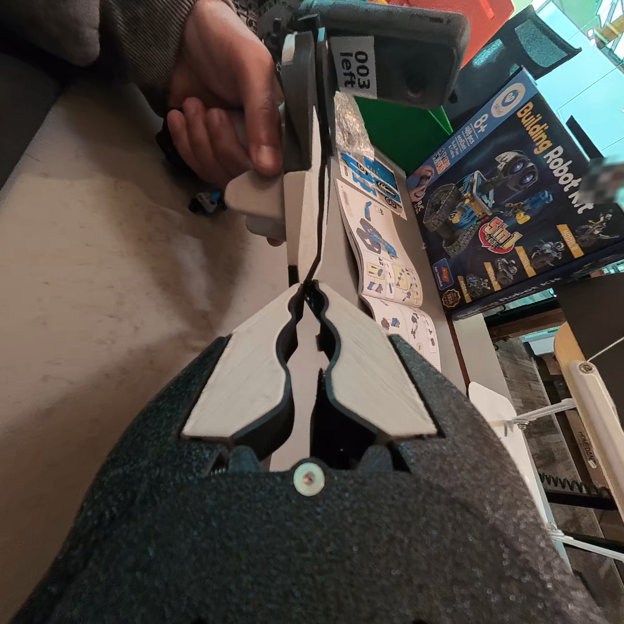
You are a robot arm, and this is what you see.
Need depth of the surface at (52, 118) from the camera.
Around 171 mm.

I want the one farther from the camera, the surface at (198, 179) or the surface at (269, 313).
The surface at (198, 179).

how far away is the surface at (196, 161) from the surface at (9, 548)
Around 223 mm.

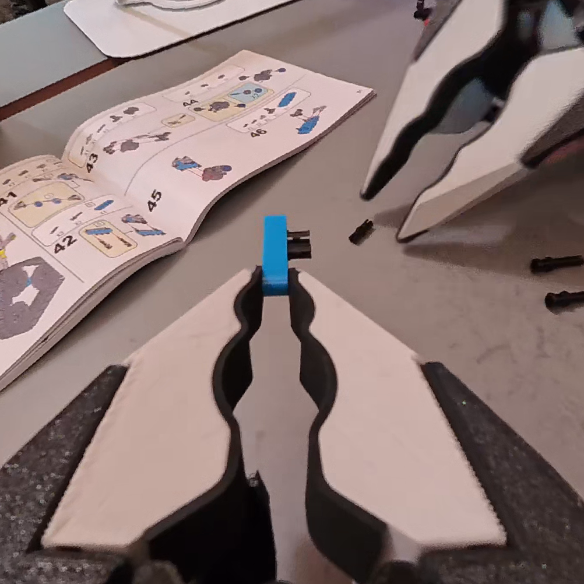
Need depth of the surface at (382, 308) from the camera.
Around 222 mm.

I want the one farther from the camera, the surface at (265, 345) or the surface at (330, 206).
The surface at (330, 206).

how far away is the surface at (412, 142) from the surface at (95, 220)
Around 171 mm.

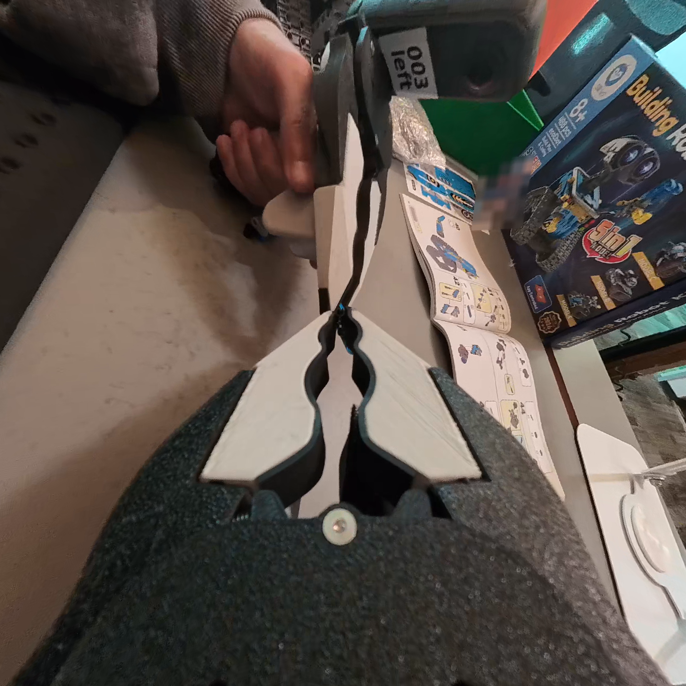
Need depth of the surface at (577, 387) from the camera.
Around 400 mm.

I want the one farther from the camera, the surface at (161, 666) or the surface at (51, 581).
The surface at (51, 581).

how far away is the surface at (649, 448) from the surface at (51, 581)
Around 3131 mm.

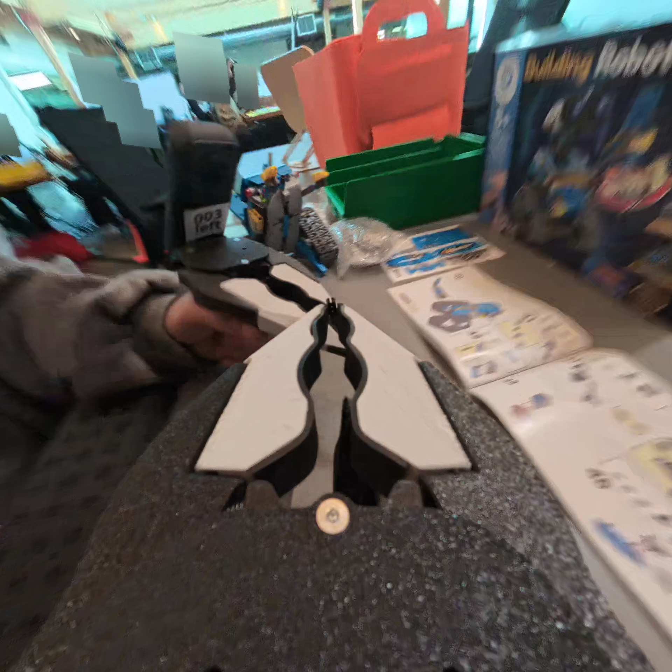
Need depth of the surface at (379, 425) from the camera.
Around 73 mm.

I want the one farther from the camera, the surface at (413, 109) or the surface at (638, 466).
The surface at (413, 109).

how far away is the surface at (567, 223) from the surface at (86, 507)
Around 550 mm.

